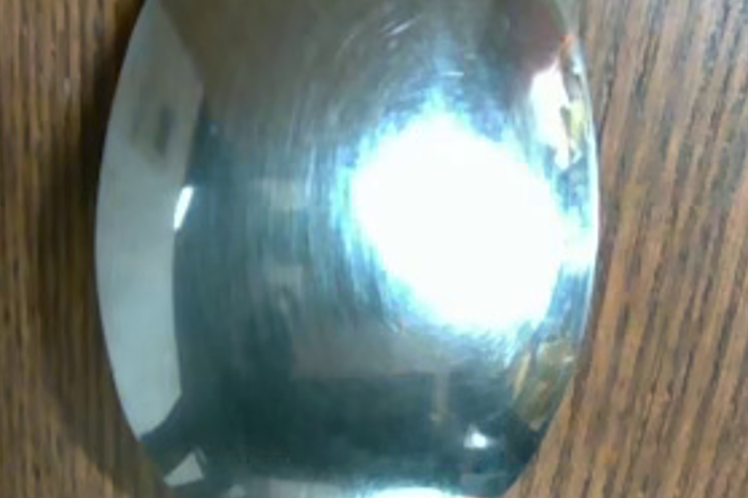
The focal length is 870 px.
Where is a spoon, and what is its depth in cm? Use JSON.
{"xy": [352, 266], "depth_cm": 7.3}
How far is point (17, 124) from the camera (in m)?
0.078
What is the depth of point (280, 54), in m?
0.069
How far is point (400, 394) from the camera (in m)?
0.076
